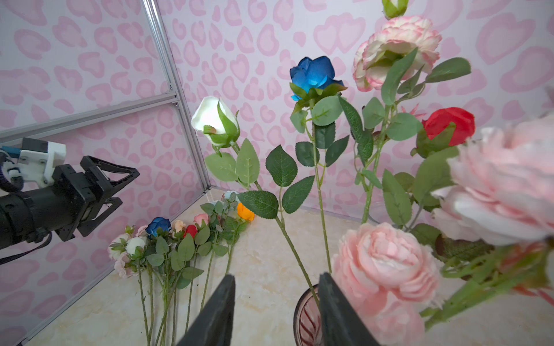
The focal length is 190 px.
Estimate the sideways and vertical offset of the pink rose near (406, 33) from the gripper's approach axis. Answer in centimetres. 13.5 centimetres right and 11.9 centimetres up.
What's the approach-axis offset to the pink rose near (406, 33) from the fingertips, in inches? 6.7 inches.
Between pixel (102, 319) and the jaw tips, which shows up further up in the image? The jaw tips.
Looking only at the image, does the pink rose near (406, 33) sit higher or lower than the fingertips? Higher.
